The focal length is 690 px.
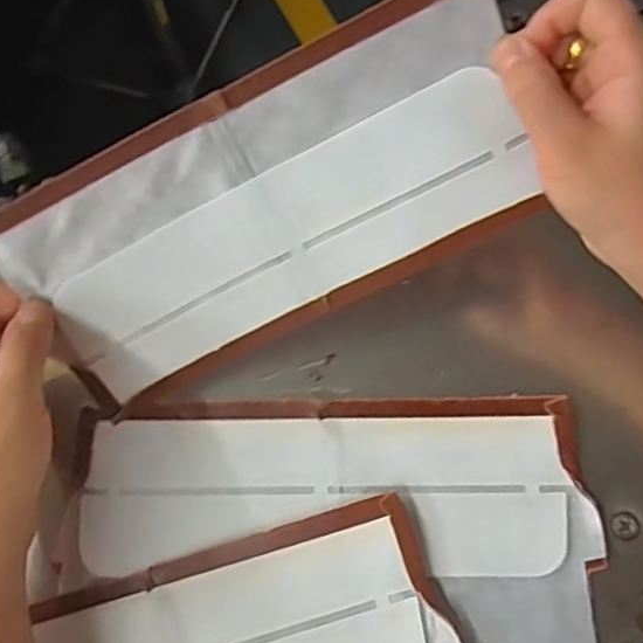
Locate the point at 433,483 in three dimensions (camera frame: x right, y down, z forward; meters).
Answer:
(0.052, 0.075, 0.321)

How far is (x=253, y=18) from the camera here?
1.460 meters

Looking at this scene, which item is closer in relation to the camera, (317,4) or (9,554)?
(9,554)

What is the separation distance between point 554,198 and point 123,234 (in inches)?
7.21

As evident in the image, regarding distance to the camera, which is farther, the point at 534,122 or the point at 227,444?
the point at 227,444

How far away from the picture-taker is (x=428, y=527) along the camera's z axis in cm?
31.3

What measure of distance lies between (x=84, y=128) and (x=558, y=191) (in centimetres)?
124.6

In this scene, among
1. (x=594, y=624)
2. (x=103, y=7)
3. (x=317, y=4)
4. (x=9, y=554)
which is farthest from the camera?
(x=317, y=4)

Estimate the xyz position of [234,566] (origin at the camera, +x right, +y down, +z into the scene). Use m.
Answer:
(-0.039, 0.109, 0.309)

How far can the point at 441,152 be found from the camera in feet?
0.989

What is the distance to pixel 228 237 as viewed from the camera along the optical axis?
0.310 m

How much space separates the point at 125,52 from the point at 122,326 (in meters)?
1.073

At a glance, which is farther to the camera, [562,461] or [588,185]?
[562,461]

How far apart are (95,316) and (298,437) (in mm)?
109

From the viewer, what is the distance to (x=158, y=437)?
0.332 meters

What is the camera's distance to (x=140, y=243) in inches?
11.97

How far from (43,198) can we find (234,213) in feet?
0.258

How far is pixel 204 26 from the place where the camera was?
143.5cm

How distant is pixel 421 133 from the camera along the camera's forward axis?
0.978ft

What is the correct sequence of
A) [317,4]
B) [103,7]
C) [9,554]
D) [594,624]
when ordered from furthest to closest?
[317,4], [103,7], [594,624], [9,554]

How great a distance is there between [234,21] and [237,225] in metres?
1.292

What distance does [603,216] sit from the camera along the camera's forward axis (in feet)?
0.930

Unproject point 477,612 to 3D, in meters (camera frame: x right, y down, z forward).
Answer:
(0.068, 0.126, 0.299)
